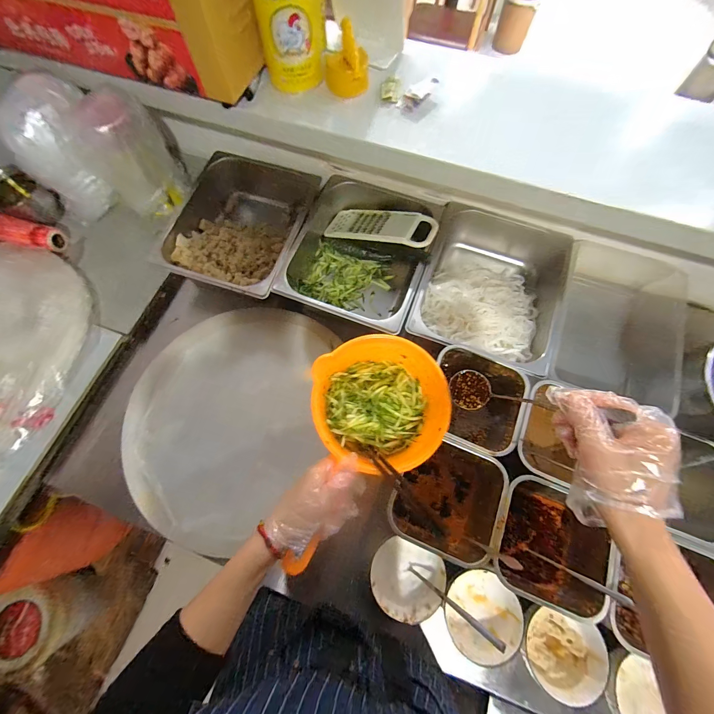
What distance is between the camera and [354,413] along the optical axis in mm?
449

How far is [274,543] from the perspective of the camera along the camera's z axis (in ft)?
1.104

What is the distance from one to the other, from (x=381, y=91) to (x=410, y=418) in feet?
1.869

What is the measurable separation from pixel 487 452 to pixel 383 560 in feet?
0.778

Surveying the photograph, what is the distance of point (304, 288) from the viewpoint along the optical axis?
0.697 metres

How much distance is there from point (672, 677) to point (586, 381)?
558 millimetres

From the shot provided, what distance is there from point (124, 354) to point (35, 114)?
1.482 ft

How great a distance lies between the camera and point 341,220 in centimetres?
72.9

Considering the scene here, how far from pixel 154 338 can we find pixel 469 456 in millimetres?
706

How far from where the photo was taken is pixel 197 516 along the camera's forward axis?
56.9cm

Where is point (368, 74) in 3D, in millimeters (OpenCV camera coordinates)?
(20, -509, 573)

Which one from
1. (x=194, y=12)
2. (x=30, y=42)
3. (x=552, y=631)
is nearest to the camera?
(x=194, y=12)

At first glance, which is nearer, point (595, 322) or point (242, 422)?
point (242, 422)

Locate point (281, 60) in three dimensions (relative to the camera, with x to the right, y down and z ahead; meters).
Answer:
(-0.126, -0.493, 0.529)

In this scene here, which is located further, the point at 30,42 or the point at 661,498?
the point at 30,42

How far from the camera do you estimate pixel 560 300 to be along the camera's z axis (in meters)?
0.613

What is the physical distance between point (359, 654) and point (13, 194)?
110.4 cm

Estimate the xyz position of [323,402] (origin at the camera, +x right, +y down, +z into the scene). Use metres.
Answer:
(-0.048, 0.066, 0.464)

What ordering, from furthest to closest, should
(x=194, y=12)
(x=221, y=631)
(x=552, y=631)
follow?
(x=552, y=631), (x=194, y=12), (x=221, y=631)

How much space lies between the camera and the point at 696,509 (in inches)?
20.55

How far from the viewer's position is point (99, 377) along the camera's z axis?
63.8 centimetres

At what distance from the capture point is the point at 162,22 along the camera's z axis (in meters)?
0.471
